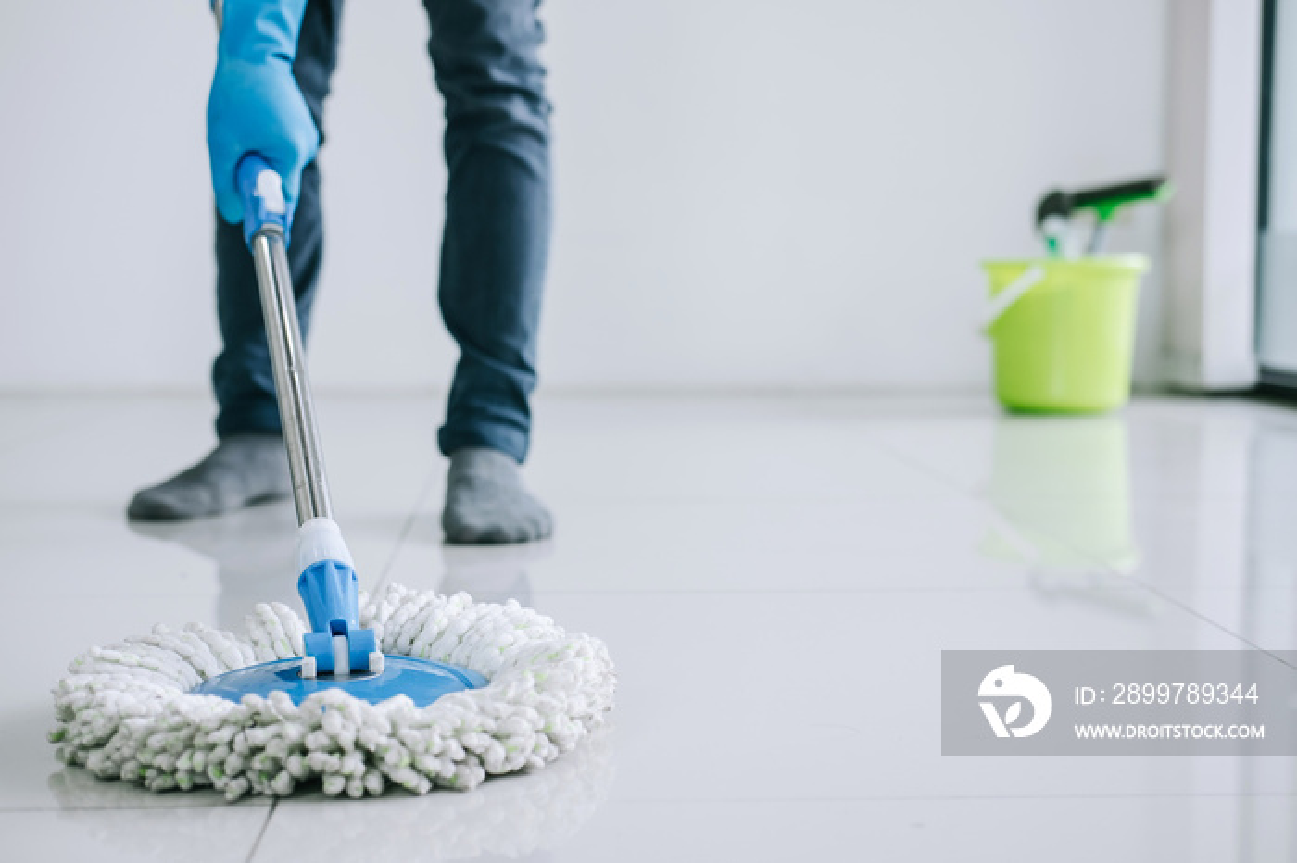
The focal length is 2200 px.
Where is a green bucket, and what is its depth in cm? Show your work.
Pixel: (1064, 332)
Edge pixels: (1032, 410), (1094, 258)
Size in the image = sqrt((1094 - 1032)^2 + (410 - 258)^2) = 164 px
True size: about 24.6 cm
Depth = focal length * true size / size in the image = 2200 * 24.6 / 164 = 330.0 cm
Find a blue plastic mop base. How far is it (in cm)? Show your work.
Pixel: (356, 684)
Edge pixels: (189, 691), (486, 680)
Size in the image = sqrt((486 - 189)^2 + (691 - 680)^2) = 297 px
True size: about 18.2 cm
Depth = focal length * true size / size in the image = 2200 * 18.2 / 297 = 134.8 cm
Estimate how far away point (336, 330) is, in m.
3.62
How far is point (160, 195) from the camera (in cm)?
357.7
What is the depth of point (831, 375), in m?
3.75
